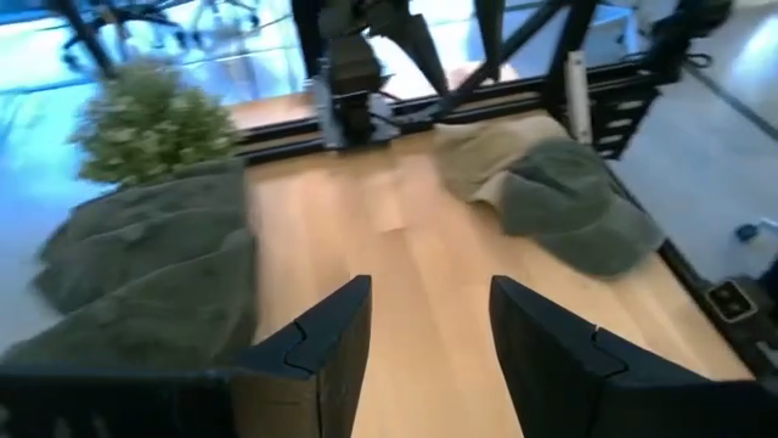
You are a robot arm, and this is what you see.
- Which way would a fan aimed from the plant at the hat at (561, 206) push the air, left or right as seen by the camera?
- right
- If a sideways scanning beam hits the hat after the plant, is it travelling toward the right or left?
- right
- Treated as a south-up map, would the hat lie to the south of the plant?
- no
